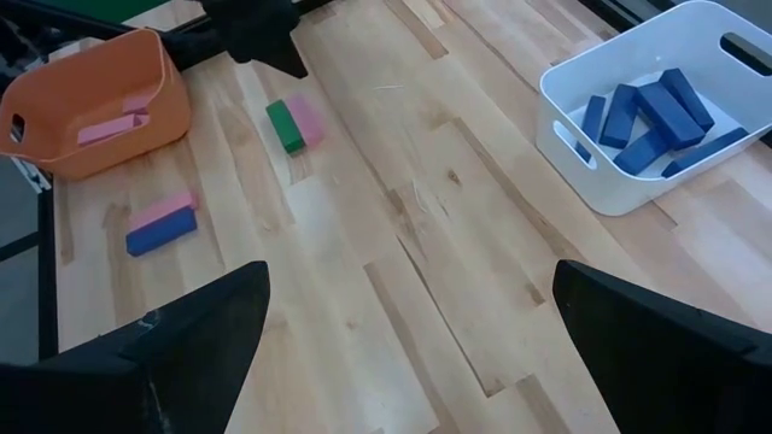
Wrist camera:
Cutting the print down the middle and keeping only the right piece, would you still have most of the dark blue rectangular block near 623,110? yes
Nudging the dark blue rectangular block near 623,110 sideways with fingers on its left side in the camera's view: away from the gripper or toward the gripper? away from the gripper
